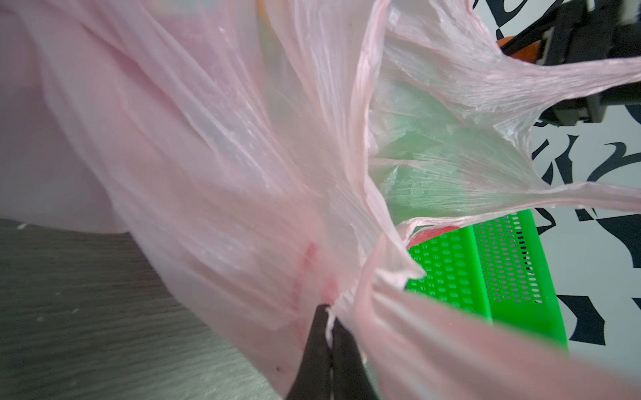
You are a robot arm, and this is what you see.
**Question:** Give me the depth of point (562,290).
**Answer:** 56.1cm

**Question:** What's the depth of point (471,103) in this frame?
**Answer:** 16.2cm

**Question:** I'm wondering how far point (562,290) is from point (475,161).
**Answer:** 66.1cm

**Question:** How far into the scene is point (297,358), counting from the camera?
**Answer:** 12.3cm

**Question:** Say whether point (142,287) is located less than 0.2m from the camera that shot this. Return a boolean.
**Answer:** true

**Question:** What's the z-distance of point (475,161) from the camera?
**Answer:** 17.8cm

